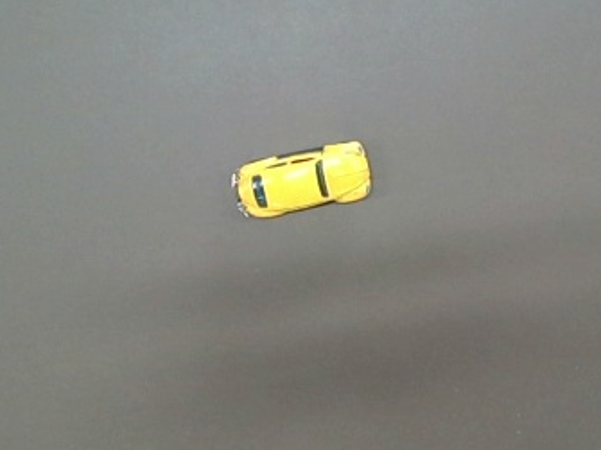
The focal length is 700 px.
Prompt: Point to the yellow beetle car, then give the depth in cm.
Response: (300, 178), 54.5 centimeters

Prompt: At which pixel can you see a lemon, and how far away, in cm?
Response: There isn't a lemon in this view.

